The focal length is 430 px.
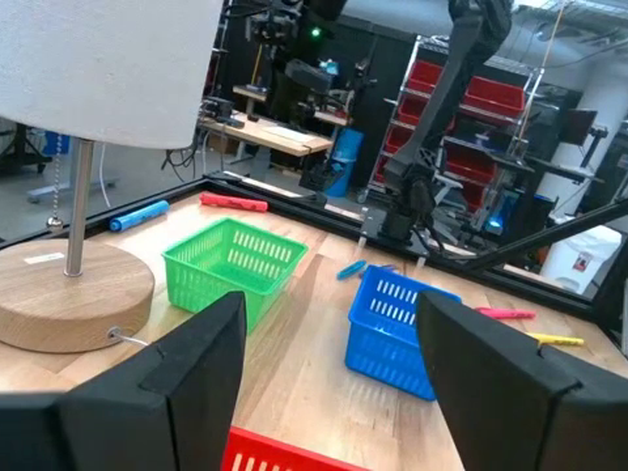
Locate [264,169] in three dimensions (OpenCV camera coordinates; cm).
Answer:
(-30.0, -39.7, 255.3)

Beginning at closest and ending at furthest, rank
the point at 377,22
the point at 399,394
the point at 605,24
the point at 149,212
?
the point at 399,394, the point at 149,212, the point at 605,24, the point at 377,22

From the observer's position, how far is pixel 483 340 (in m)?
0.078

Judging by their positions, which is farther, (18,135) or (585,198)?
(585,198)

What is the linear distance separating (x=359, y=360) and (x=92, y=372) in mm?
236

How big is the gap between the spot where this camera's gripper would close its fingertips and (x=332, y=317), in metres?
0.394

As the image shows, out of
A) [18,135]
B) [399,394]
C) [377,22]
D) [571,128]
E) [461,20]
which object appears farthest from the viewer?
[377,22]

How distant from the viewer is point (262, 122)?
8.394 feet

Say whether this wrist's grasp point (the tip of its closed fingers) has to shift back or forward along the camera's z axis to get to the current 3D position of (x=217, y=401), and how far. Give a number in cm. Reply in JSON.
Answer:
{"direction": "back", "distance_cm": 3.0}

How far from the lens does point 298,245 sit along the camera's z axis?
0.516 meters

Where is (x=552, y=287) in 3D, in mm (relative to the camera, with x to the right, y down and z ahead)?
(436, 95, 789)

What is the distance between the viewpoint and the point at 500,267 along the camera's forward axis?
2.666ft

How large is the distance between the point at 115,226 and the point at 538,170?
148.39 inches

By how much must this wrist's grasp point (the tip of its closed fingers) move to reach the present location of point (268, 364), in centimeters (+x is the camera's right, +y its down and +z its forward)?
(-4.7, 9.7, 27.3)

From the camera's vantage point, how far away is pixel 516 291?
75.7 centimetres

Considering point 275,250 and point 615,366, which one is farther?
point 615,366

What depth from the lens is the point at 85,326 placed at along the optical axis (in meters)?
0.319

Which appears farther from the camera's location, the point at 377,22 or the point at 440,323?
the point at 377,22

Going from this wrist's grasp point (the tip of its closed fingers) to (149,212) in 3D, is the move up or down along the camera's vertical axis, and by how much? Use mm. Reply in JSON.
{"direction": "up", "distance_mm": 53}

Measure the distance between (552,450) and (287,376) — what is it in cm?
33.2

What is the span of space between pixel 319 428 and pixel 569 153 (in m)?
4.049

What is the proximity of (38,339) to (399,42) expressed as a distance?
5087 millimetres

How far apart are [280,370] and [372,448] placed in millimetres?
101

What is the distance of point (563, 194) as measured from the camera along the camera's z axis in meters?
3.638

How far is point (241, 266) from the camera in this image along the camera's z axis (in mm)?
540

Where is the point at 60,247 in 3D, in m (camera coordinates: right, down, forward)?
(-0.245, 0.012, 0.397)

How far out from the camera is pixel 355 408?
0.360 m
